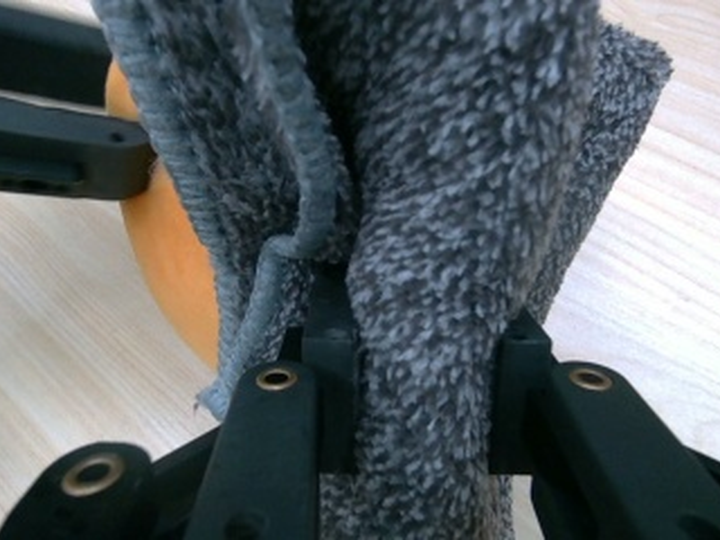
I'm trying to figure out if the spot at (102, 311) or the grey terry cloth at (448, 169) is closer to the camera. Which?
The grey terry cloth at (448, 169)
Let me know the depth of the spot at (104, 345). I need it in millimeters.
Approximately 209 mm
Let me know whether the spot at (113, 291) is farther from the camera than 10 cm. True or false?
True
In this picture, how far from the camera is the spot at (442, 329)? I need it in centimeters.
Approximately 7.1 cm
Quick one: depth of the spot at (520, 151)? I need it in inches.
Approximately 2.5 in
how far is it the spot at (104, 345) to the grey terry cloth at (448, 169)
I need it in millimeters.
Approximately 192 mm
